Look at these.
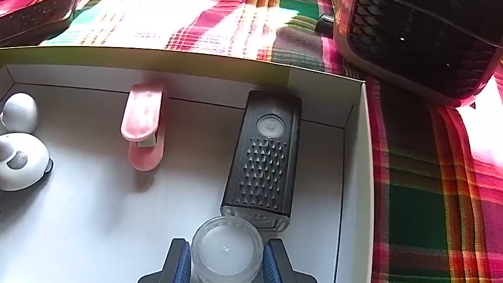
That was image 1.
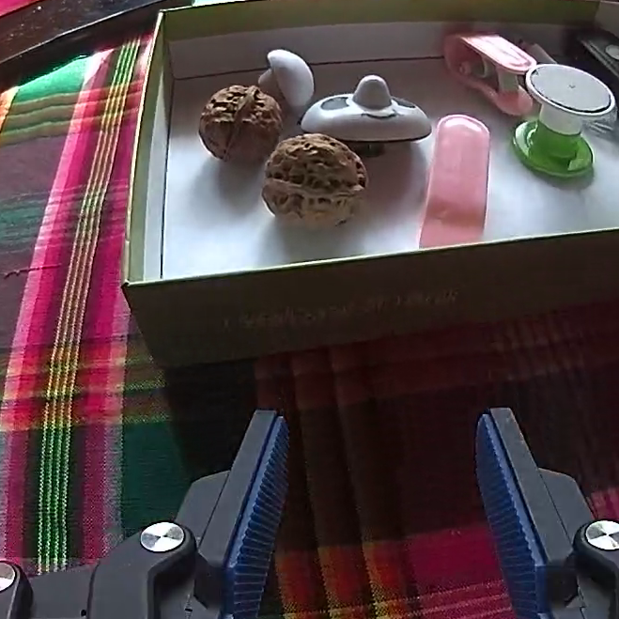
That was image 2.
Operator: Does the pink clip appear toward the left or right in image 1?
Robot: left
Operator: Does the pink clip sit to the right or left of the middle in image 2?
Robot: right
